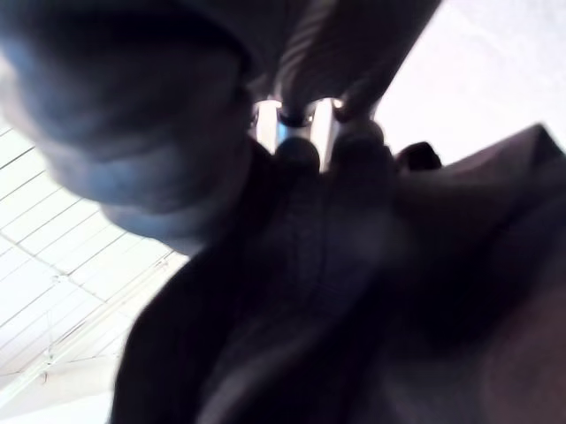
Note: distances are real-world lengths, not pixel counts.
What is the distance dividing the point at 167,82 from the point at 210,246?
0.045 m

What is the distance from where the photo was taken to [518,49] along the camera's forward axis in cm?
40.9

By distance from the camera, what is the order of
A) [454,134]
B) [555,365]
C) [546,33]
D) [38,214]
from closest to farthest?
[555,365], [546,33], [454,134], [38,214]

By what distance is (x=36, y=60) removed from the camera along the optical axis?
0.036 meters

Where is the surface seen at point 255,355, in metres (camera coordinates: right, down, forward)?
(-0.006, 0.036, 0.073)

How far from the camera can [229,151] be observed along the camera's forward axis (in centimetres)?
6.0

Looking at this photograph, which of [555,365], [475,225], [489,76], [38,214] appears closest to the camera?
[555,365]

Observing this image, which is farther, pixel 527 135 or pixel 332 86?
pixel 527 135

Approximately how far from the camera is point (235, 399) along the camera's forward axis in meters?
0.070

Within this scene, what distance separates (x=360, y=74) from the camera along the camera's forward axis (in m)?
0.076

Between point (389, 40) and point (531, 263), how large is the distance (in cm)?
7.7

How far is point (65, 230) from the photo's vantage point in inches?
60.26

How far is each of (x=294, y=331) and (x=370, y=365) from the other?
0.075ft

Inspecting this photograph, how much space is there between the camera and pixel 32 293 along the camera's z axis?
1623 mm

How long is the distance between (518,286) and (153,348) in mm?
104

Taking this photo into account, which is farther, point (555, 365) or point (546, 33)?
point (546, 33)

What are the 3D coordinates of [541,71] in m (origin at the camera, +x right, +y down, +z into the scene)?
(0.428, -0.243, 0.411)

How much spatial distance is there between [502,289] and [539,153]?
0.059 meters

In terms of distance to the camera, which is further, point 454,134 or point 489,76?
point 454,134

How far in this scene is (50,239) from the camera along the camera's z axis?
1.521m

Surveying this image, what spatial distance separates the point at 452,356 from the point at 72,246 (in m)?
1.980

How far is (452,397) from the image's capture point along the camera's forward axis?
67 millimetres

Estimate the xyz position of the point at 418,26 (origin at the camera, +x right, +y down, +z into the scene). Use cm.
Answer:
(3.8, -5.2, 6.9)
